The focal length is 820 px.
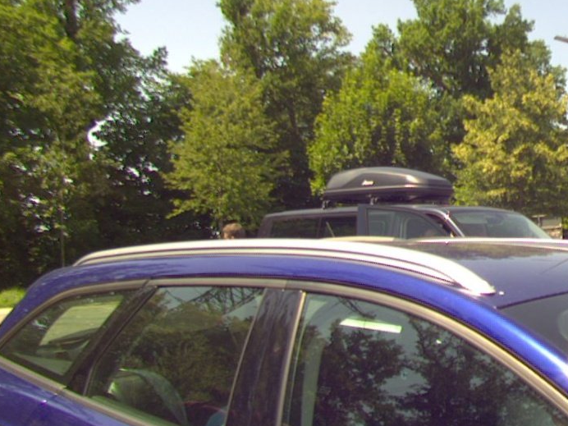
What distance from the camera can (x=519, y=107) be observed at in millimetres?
23706

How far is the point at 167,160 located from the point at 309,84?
14208 millimetres

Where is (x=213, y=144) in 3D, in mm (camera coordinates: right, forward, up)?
(-2423, 32413, 2506)

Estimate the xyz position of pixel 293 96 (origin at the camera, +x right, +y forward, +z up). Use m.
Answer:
(0.75, 47.88, 6.45)

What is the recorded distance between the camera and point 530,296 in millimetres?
2471

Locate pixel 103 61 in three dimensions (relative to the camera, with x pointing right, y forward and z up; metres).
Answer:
(-7.73, 39.74, 6.56)

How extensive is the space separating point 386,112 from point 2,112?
14.6m

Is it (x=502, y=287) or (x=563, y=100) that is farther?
(x=563, y=100)

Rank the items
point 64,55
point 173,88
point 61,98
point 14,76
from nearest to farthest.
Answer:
point 61,98 → point 14,76 → point 64,55 → point 173,88

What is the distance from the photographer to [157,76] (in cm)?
4619

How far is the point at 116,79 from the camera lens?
4246 centimetres

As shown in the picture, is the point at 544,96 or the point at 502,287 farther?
the point at 544,96

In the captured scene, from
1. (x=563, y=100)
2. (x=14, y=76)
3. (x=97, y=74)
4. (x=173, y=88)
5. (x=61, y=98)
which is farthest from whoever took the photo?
(x=173, y=88)

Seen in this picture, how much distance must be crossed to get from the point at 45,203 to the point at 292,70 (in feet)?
68.6

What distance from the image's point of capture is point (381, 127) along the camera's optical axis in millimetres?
34678

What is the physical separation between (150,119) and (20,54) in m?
8.07

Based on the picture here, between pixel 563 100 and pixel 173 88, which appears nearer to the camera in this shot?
pixel 563 100

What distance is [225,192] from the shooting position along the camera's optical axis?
34.0m

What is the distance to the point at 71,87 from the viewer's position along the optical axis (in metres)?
27.8

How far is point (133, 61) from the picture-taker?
1812 inches

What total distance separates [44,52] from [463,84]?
1744 inches

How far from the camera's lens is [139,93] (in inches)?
1750

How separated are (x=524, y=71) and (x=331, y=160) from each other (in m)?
12.7
